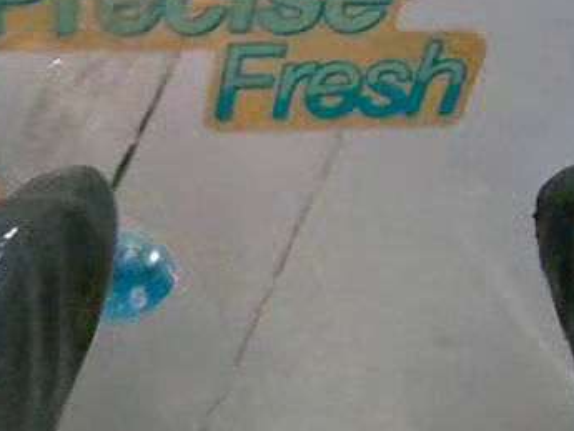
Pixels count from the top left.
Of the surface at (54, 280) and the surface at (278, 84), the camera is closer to the surface at (54, 280).
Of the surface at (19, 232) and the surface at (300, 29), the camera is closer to the surface at (19, 232).
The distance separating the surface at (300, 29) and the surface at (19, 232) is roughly 19 centimetres.
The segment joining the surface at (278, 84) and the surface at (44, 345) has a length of 20 centimetres.
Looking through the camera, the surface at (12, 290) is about 7 centimetres away.
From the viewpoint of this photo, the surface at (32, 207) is 8 centimetres away.
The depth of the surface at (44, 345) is 8 centimetres.
